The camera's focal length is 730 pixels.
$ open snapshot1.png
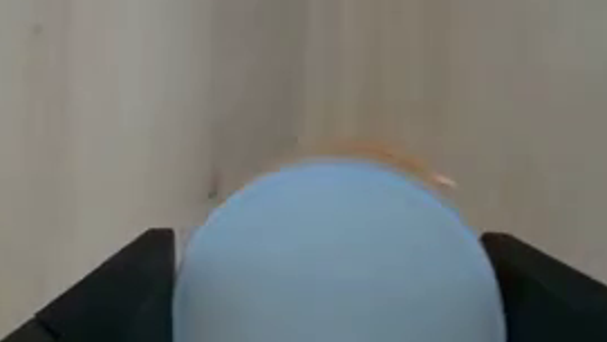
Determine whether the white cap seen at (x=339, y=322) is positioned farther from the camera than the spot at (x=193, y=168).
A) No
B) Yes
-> A)
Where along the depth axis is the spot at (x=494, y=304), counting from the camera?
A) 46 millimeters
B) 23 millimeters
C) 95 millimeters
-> C)
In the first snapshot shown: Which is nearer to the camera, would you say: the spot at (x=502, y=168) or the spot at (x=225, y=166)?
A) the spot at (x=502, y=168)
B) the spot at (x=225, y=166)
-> A)
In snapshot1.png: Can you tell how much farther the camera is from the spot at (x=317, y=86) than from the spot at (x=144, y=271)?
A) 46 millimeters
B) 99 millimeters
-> B)
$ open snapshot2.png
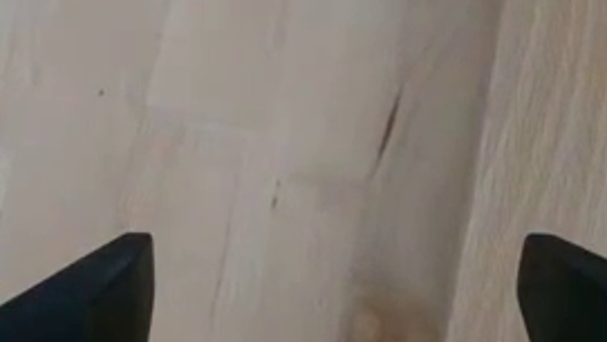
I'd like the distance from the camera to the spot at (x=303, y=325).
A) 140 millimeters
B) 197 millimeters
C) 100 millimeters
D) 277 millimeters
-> D)
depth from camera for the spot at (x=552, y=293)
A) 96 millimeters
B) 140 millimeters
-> A)
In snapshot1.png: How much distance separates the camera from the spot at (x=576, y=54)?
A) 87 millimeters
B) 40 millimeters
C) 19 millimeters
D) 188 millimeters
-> D)
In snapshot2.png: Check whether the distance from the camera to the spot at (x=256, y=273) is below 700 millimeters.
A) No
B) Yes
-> B)
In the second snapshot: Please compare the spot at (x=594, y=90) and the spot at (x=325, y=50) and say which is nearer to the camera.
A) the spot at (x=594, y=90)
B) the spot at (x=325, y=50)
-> A)
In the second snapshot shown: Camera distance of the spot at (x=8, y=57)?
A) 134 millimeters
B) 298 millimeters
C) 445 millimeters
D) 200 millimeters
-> B)
